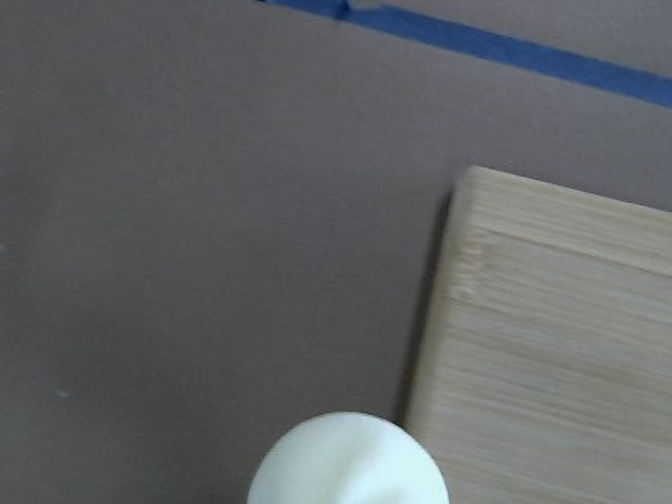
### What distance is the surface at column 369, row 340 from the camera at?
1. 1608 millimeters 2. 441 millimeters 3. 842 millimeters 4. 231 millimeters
4

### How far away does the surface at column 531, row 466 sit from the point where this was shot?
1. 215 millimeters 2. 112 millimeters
1

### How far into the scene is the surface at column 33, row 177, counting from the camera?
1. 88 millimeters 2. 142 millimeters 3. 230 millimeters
3

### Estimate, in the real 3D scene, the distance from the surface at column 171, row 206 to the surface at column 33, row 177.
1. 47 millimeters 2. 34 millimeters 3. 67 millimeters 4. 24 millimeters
1

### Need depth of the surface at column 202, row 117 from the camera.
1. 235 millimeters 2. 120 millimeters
1

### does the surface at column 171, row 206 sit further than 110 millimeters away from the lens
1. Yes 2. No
1

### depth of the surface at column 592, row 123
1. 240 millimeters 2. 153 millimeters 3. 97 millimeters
1

